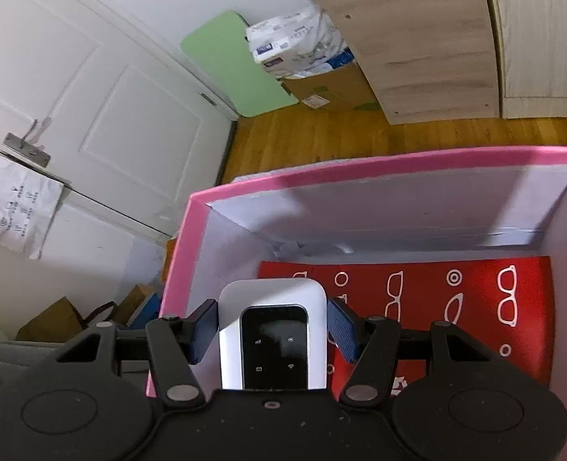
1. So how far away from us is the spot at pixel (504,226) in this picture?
131 mm.
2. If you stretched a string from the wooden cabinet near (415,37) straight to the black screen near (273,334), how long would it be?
918 mm.
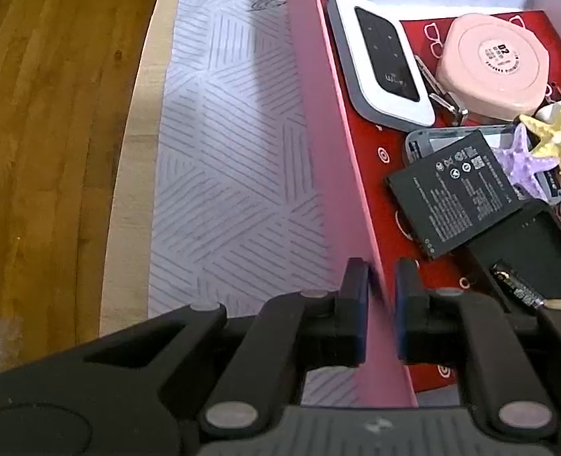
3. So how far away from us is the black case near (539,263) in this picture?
243 mm.
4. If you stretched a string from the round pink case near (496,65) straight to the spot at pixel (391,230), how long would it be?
135 mm.
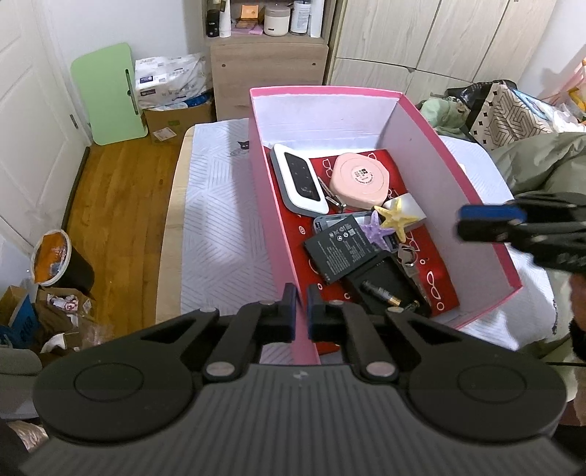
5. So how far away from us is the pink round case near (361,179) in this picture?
328 mm.
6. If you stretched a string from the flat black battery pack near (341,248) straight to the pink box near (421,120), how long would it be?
196 mm.
